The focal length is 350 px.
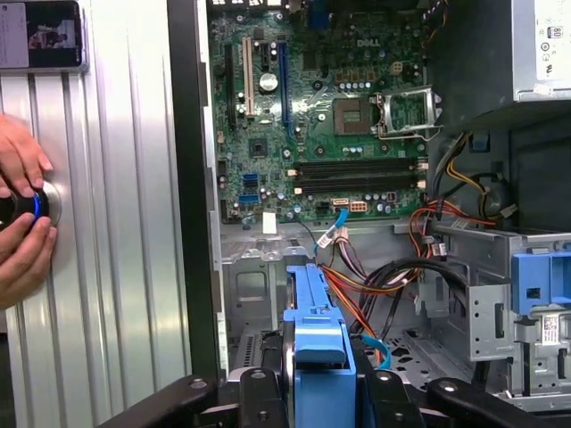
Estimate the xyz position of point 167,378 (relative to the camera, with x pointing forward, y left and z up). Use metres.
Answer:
(0.434, 0.147, -0.198)

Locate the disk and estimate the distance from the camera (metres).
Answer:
(318, 333), 0.124 metres

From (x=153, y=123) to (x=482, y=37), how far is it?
35.2 cm

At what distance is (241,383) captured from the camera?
0.340ft

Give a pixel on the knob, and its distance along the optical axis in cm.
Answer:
(28, 207), 38.1 cm

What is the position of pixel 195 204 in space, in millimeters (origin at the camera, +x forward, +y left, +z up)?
(254, 65, 10)

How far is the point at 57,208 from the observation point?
0.417m

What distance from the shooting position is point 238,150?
0.408 m

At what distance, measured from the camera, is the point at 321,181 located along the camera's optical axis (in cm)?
40.9

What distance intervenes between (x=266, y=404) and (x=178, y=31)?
0.812 feet

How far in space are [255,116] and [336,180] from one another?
119 millimetres

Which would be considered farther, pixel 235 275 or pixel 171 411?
pixel 235 275

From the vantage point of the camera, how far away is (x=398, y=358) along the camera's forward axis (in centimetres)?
38.2

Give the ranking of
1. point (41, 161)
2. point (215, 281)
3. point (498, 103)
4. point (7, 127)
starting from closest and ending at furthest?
point (215, 281) < point (498, 103) < point (7, 127) < point (41, 161)

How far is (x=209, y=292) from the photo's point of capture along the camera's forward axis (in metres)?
0.256

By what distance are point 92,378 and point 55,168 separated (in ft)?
0.856

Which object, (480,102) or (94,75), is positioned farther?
(94,75)

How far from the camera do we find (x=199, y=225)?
0.254 metres

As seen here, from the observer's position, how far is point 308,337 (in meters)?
0.122
